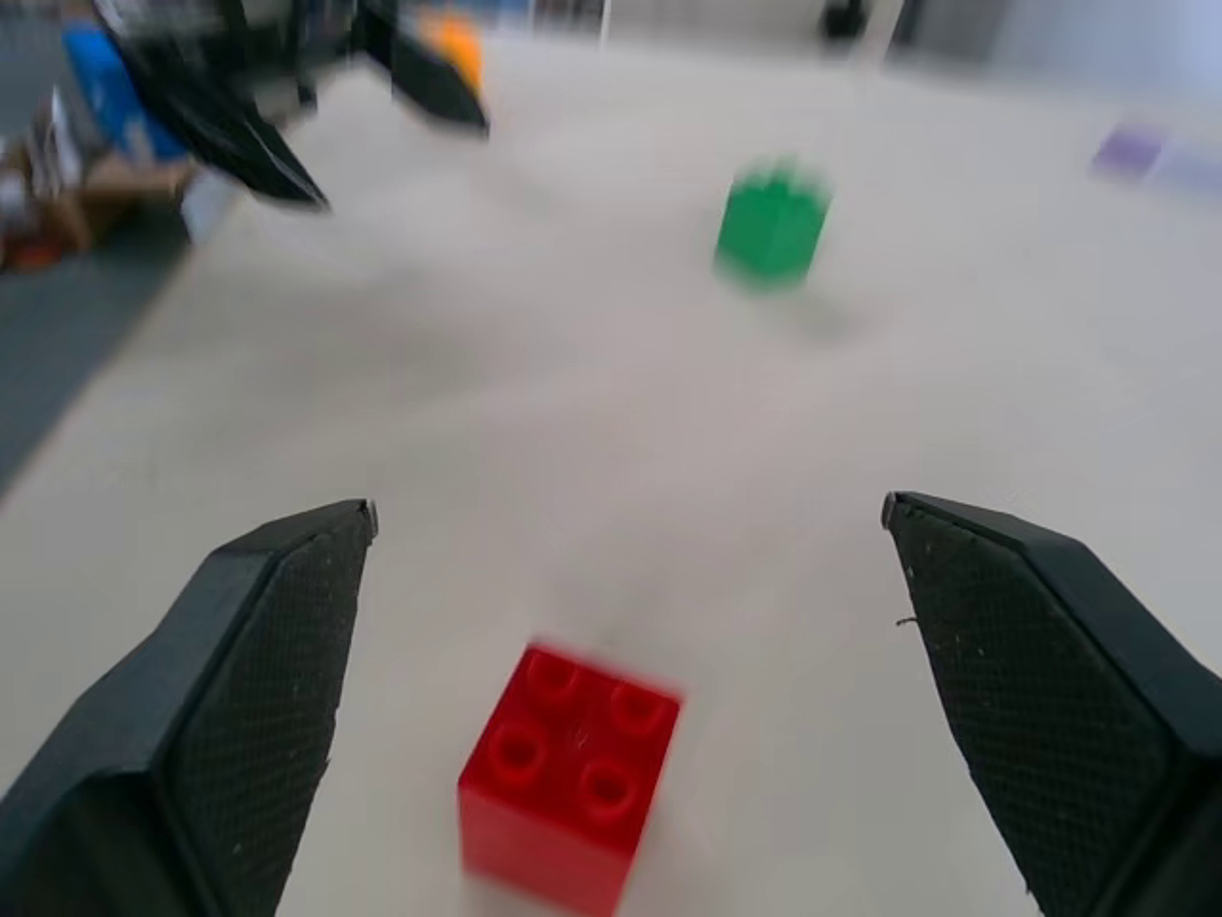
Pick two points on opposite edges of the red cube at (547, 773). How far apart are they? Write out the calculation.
True span ≈ 3.2 cm
Endpoints: (475, 747), (648, 811)
Span in the image = sqrt((648 - 475)^2 + (811 - 747)^2) = 184 px
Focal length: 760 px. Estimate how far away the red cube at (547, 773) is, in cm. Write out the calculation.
Depth = focal length * true span / span in the image = 760 * 3.2 / 184 = 13.2 cm
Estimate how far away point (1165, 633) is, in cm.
6.5
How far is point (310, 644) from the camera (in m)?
0.08
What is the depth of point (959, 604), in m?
0.09
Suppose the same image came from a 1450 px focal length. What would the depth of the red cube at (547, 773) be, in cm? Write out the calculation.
Depth = focal length * true span / span in the image = 1450 * 3.2 / 184 = 25.2 cm
